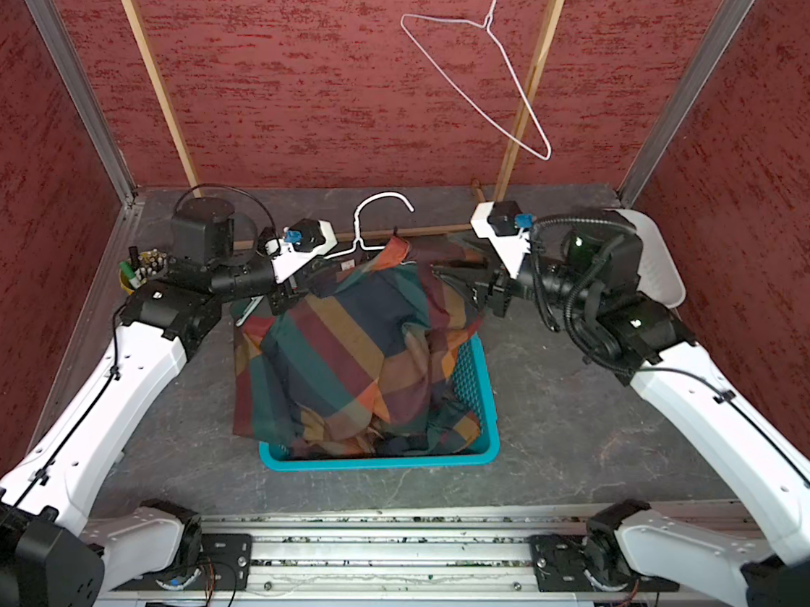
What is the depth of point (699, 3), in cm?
92.1
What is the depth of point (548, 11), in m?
0.76
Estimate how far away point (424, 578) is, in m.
0.74
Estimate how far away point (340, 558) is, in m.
0.77
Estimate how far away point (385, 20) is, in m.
0.93
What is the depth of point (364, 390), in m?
0.69
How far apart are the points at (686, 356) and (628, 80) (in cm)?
71.7
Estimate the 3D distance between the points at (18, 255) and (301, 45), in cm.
61.1
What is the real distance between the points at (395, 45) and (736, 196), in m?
0.67
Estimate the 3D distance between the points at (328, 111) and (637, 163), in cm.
71.0
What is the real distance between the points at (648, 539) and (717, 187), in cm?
67.0
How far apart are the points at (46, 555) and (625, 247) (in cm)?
55.6
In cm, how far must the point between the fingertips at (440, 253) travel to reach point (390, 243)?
6.6
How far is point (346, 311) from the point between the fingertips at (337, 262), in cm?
7.5
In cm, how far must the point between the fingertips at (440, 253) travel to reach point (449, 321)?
10.1
